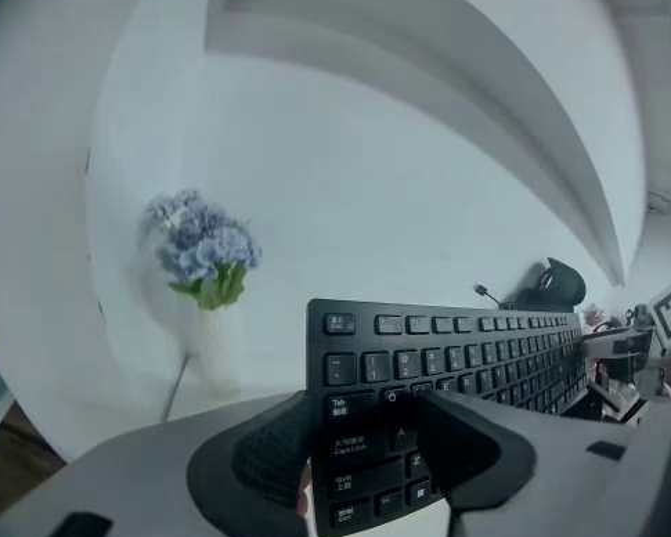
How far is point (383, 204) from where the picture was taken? The camera is 0.397 meters from point (383, 204).
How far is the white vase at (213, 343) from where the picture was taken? The camera is 0.291 meters from the white vase at (213, 343).
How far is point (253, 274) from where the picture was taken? The camera is 0.378 meters from point (253, 274).
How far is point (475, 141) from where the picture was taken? The camera is 0.395 meters from point (475, 141).
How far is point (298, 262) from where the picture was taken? The camera is 0.392 meters from point (298, 262).
